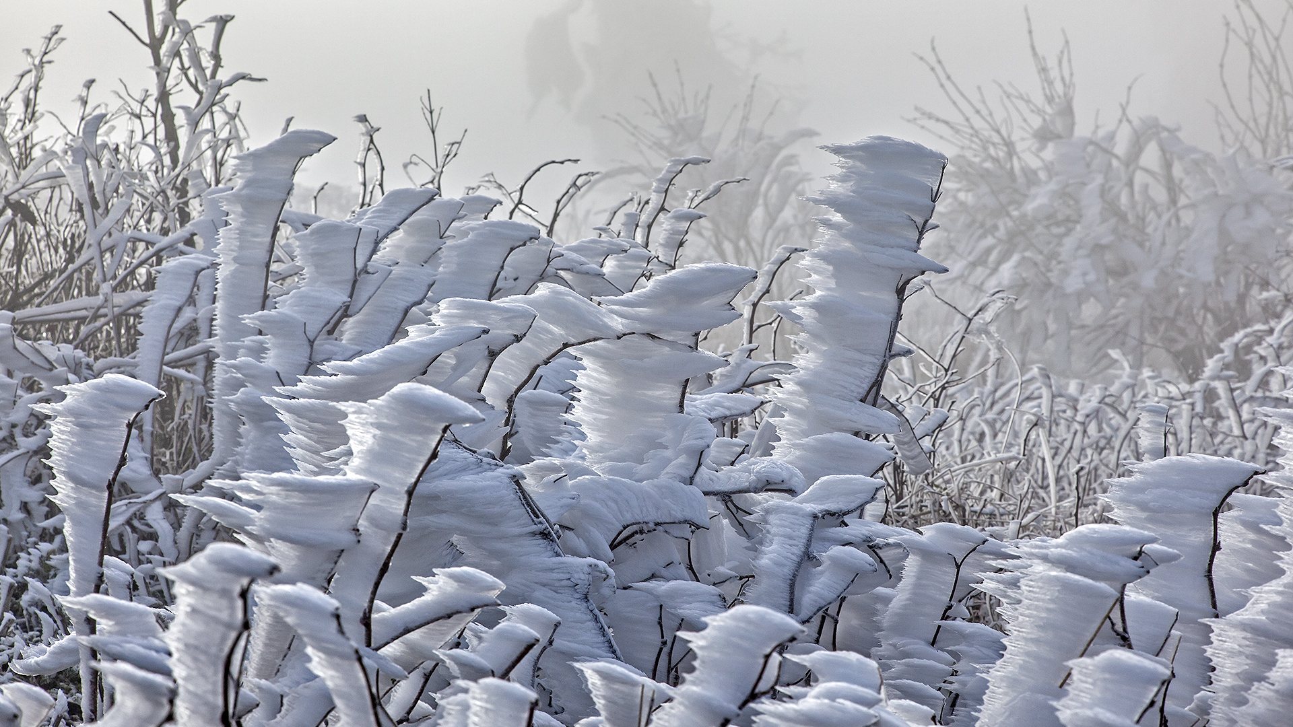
Q: How far away does the wind-blown ice crystal seen at (855, 305) sit from the point where this was shot? (in centimetres)
A: 116 cm
Q: how far is it the point at (381, 465) to the wind-blown ice crystal seen at (855, 305)
(in centimetres)
A: 55 cm
Q: Need to know the nearer one: the point at (819, 560) or the point at (1191, 482).
A: the point at (1191, 482)
Q: From the viewpoint of this shot, is the point at (381, 465) under 100 cm away? (Y/N)
A: Y
Q: Give me the direct distance from the point at (819, 560) to the point at (1191, 482). (in centimetres)
A: 33 cm
Q: Estimate the camera's range to the point at (258, 165). (in centimetres)
A: 124 cm
